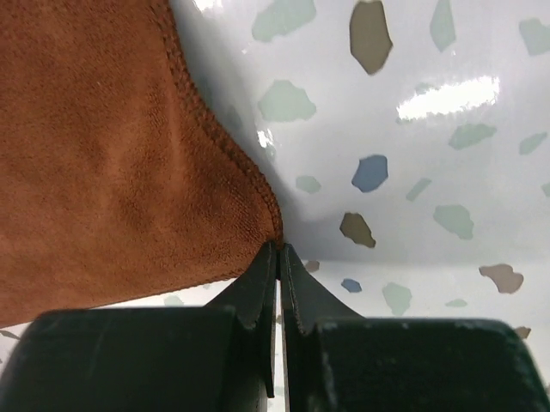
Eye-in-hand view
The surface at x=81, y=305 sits 19.3 centimetres from the camera.
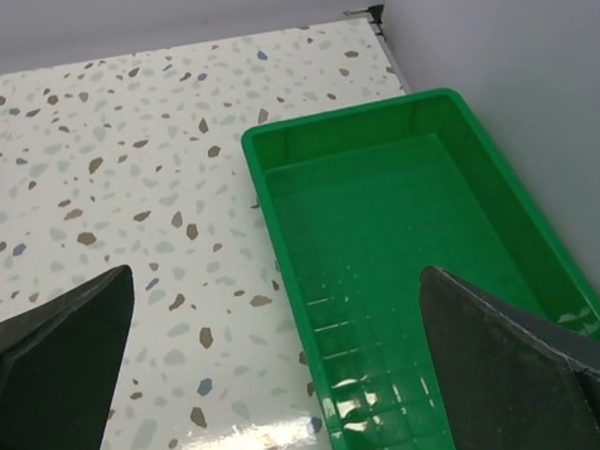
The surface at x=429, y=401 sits 42.6 centimetres from the camera.
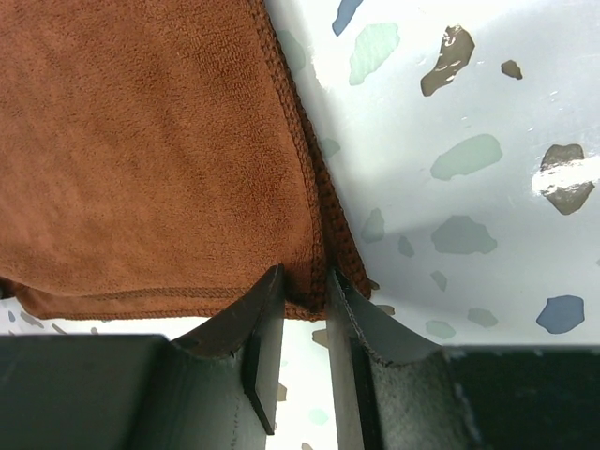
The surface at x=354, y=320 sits 8.9 centimetres from the camera.
